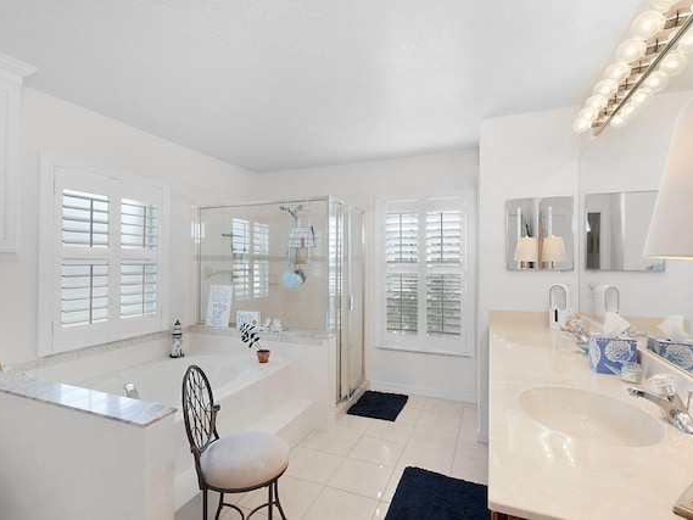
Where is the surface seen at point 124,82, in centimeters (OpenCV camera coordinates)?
(-135, -108, 216)

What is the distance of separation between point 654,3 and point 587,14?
261 mm

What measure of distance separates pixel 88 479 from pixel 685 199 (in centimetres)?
204

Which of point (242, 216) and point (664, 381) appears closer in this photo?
point (664, 381)

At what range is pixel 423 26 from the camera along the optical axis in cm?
168

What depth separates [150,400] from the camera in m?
2.72

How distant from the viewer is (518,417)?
1125 mm

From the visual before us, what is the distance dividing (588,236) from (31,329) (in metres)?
3.55

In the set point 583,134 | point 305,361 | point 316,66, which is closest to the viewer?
point 316,66

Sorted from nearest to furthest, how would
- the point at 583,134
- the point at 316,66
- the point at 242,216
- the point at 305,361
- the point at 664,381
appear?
the point at 664,381 < the point at 316,66 < the point at 583,134 < the point at 305,361 < the point at 242,216

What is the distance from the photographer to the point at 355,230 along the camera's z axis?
375cm

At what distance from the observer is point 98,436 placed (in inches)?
54.9

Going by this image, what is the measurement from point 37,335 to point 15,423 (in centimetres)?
87

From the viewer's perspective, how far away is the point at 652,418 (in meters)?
1.13

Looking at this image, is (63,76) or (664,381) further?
(63,76)

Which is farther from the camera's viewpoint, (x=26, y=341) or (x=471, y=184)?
(x=471, y=184)

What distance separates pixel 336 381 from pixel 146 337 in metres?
1.68

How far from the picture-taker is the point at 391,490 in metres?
2.22

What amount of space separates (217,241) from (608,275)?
3174 millimetres

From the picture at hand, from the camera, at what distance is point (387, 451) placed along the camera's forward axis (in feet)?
8.73

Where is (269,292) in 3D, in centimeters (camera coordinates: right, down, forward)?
(-76, 32, 352)

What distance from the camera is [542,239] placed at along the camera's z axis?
2.60 meters

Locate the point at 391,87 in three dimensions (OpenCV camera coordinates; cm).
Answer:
(28, -108, 226)
